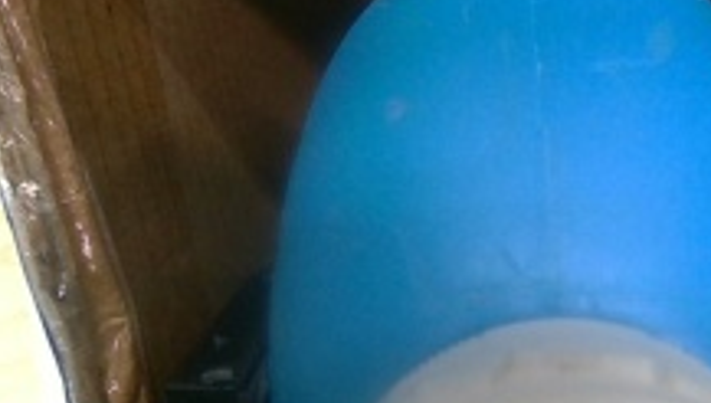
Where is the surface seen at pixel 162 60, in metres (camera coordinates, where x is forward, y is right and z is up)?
(0.084, -0.021, 0.016)

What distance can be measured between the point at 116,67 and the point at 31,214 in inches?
0.72

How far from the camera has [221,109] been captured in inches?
3.84

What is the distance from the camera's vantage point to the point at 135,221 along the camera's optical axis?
74 millimetres

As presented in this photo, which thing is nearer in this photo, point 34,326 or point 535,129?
point 535,129

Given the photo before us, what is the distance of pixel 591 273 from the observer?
0.068m

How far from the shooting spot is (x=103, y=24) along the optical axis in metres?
0.074

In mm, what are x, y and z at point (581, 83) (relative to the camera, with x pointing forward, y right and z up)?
(74, 24, 12)

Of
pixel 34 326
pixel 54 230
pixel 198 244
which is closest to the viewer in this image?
pixel 54 230

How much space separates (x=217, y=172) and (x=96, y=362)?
3.2 centimetres

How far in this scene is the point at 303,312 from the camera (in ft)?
0.257

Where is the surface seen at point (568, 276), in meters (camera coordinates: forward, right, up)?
(0.068, 0.021, -0.007)

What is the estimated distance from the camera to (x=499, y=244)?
0.070m

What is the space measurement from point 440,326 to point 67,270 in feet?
0.113

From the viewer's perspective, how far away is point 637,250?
0.068 metres

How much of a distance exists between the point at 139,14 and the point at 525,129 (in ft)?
0.141

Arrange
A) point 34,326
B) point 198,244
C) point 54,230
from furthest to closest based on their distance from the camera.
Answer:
1. point 34,326
2. point 198,244
3. point 54,230

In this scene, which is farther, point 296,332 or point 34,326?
point 34,326

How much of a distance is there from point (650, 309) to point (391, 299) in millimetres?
26

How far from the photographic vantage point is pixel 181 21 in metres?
0.091

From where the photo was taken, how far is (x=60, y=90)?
6.6 cm

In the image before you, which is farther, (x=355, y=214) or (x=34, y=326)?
(x=34, y=326)

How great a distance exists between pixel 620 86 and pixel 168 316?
0.176 ft
